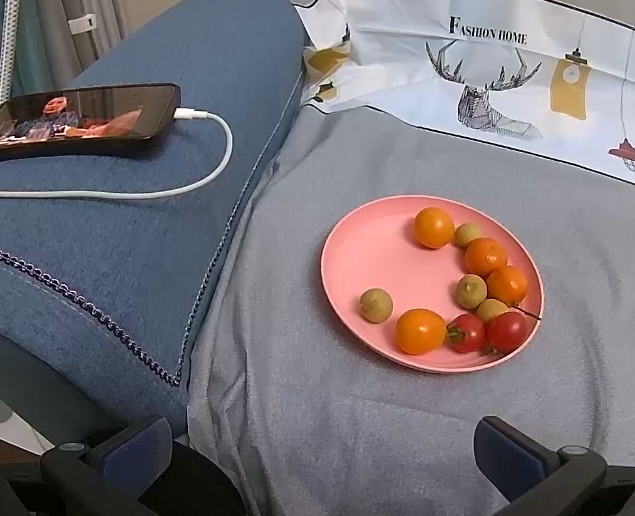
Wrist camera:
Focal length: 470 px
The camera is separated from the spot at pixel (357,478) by 11.6 inches.
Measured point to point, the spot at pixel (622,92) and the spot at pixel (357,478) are 28.5 inches apart.
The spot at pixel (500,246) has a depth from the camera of 16.2 inches.
